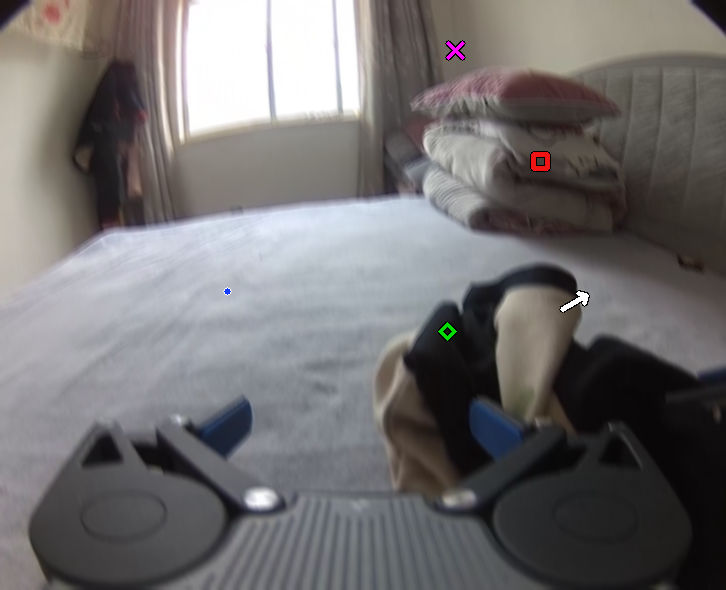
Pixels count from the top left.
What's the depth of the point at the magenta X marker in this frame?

Approx. 186.9 cm

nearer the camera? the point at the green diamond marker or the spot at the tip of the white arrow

The point at the green diamond marker

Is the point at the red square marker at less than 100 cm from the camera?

Yes

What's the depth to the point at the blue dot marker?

Approx. 52.4 cm

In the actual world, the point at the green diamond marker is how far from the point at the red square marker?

Approx. 71.0 cm

